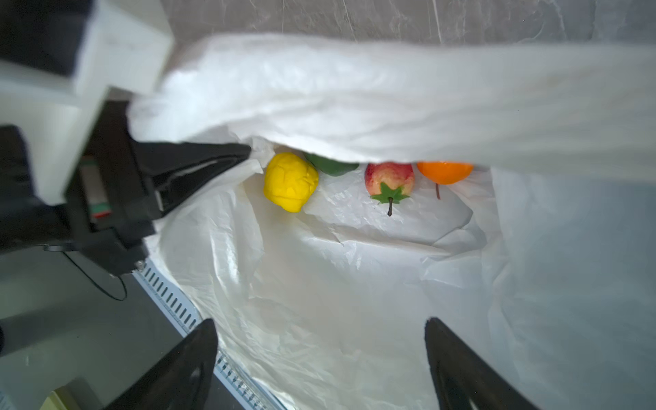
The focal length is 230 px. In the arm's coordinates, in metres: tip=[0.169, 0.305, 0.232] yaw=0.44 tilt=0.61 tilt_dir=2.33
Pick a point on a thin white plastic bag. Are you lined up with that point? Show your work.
Thin white plastic bag: pixel (355, 283)
Going straight down, the gripper lands at: (358, 261)
Gap right in the image ≈ -0.005 m
Gap up in the image ≈ -0.027 m
Image right, in the arm's axes = (cos(yaw), sin(yaw)) = (cos(0.44), sin(0.44)) = (0.905, 0.426)
Image up, in the arm's axes = (-sin(yaw), cos(yaw)) = (-0.426, 0.905)
Move = gap right × image right + gap up × image up = -0.005 × (0.905, 0.426) + (-0.027) × (-0.426, 0.905) = (0.007, -0.027) m
Goal = tip + move = (0.169, 0.305) + (0.007, -0.027) = (0.176, 0.278) m
Distance to move = √(0.007² + (-0.027)²) = 0.028 m
Lined up (within 0.02 m)? 0.028 ≥ 0.02, so no
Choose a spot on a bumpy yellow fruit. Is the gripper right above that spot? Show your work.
Bumpy yellow fruit: pixel (291, 186)
Going straight down, the gripper lands at: (358, 261)
Gap right in the image ≈ -0.077 m
Gap up in the image ≈ 0.087 m
Image right, in the arm's axes = (cos(yaw), sin(yaw)) = (cos(0.44), sin(0.44)) = (0.905, 0.426)
Image up, in the arm's axes = (-sin(yaw), cos(yaw)) = (-0.426, 0.905)
Move = gap right × image right + gap up × image up = -0.077 × (0.905, 0.426) + 0.087 × (-0.426, 0.905) = (-0.107, 0.046) m
Goal = tip + move = (0.169, 0.305) + (-0.107, 0.046) = (0.062, 0.351) m
Distance to move = √((-0.107)² + 0.046²) = 0.116 m
Lined up (within 0.02 m)? 0.116 ≥ 0.02, so no
